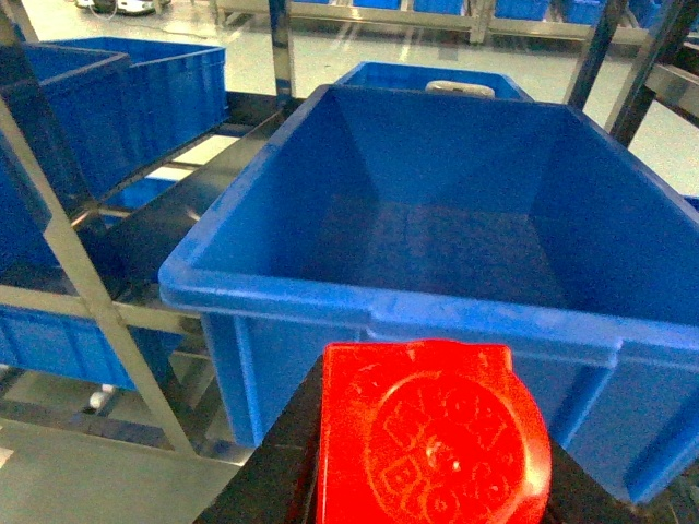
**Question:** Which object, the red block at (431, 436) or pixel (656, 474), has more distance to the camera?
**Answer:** Pixel (656, 474)

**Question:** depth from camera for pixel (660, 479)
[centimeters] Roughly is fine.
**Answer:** ~28 centimeters

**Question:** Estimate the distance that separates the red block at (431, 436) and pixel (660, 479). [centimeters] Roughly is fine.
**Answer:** ~30 centimeters

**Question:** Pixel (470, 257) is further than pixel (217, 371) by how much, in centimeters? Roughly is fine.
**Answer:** ~30 centimeters

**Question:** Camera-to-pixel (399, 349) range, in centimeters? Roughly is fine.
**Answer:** ~7 centimeters

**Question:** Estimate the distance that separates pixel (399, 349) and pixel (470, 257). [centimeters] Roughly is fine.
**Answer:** ~53 centimeters

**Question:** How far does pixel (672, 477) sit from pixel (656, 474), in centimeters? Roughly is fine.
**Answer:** ~1 centimeter

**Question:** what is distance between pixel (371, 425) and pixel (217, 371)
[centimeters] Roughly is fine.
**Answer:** ~24 centimeters

